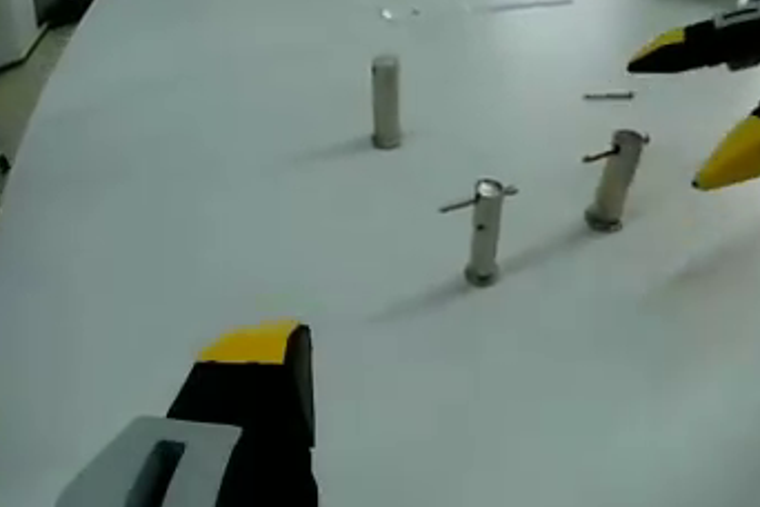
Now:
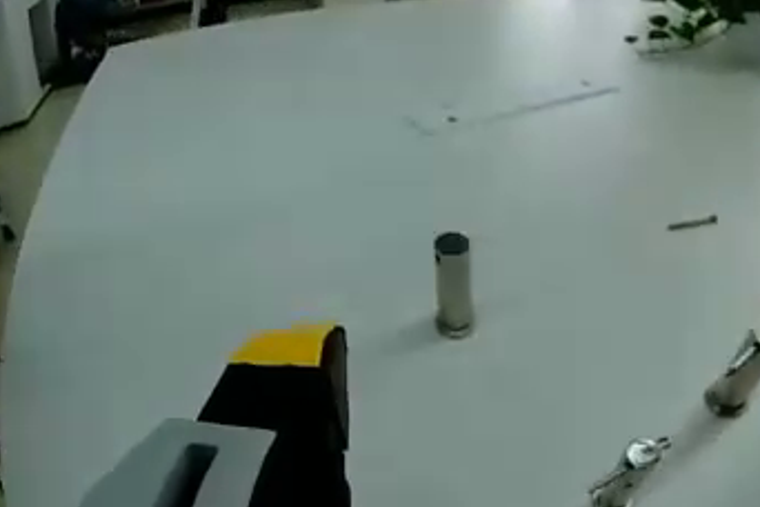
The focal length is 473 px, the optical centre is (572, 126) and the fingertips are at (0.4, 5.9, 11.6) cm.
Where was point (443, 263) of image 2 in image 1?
[376, 83]
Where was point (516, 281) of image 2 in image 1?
[444, 119]
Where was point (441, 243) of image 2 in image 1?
[375, 67]
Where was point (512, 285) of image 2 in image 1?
[441, 123]
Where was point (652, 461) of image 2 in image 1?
[496, 198]
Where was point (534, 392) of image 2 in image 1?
[439, 190]
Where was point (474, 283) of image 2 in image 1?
[402, 107]
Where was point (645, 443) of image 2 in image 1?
[494, 184]
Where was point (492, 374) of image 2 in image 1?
[410, 177]
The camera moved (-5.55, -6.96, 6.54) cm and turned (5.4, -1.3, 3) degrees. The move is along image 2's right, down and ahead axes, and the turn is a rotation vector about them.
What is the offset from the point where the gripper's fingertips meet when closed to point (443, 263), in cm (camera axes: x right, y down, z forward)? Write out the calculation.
Same point in image 1: (376, 83)
Lens distortion: too large to triangulate
Depth ≈ 22.9 cm
Right of the camera ≈ -6.6 cm
Down from the camera ≈ 7.0 cm
From the fingertips = (right, down, depth) - fingertips = (-6.6, 7.0, 22.9) - (0.4, 5.9, 11.6) = (-7.0, 1.1, 11.3) cm
Between the fingers? no
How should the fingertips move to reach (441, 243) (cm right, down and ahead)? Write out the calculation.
Same point in image 1: (375, 67)
Lens distortion: too large to triangulate
Depth ≈ 23.2 cm
Right of the camera ≈ -6.8 cm
Down from the camera ≈ 6.0 cm
From the fingertips = (right, down, depth) - fingertips = (-6.8, 6.0, 23.2) - (0.4, 5.9, 11.6) = (-7.2, 0.1, 11.6) cm
Between the fingers? no
